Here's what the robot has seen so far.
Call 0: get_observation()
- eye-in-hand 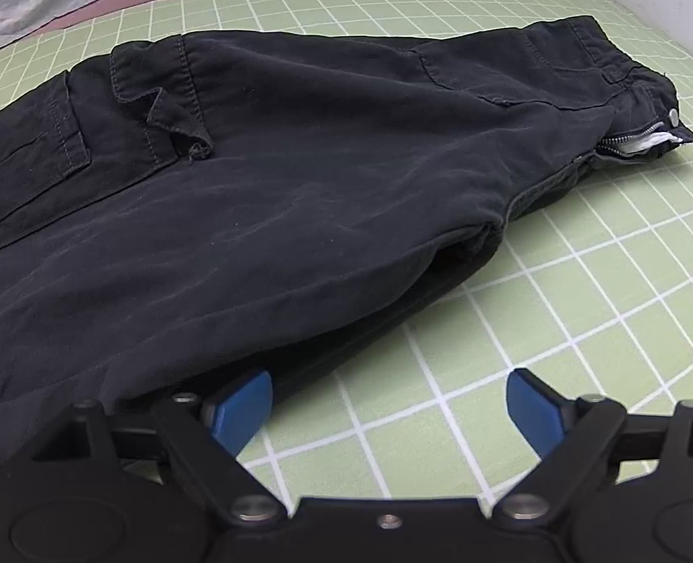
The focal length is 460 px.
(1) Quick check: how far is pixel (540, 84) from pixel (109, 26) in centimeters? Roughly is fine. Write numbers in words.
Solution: forty-seven centimetres
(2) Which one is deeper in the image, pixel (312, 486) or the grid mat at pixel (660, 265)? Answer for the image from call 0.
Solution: the grid mat at pixel (660, 265)
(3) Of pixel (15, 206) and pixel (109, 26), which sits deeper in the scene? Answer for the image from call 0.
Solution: pixel (109, 26)
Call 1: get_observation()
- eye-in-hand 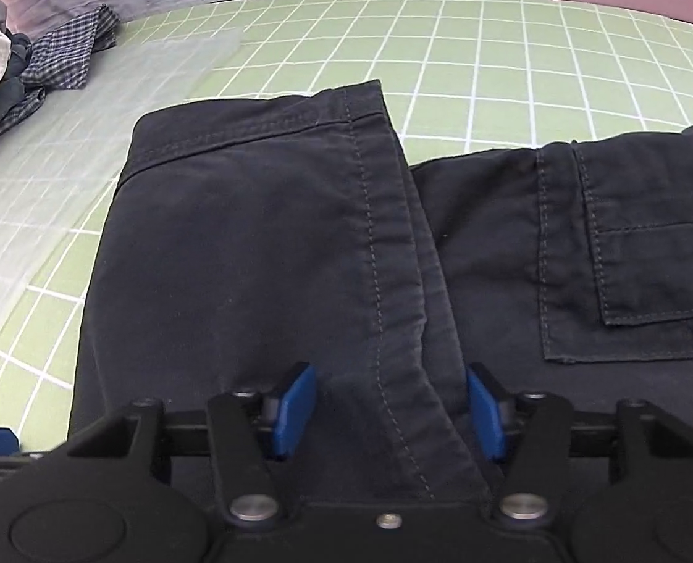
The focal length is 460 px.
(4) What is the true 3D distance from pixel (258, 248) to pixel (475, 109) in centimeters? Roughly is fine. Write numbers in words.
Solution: nineteen centimetres
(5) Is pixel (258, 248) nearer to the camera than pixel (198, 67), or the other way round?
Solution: pixel (258, 248)
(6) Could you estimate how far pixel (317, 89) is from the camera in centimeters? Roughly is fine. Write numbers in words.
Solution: thirty-two centimetres
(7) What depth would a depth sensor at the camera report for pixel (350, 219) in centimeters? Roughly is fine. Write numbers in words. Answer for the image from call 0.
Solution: nineteen centimetres
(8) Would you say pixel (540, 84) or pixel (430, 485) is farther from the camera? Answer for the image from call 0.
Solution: pixel (540, 84)
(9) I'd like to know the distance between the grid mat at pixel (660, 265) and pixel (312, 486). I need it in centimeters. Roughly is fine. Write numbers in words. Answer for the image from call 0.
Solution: twenty-four centimetres
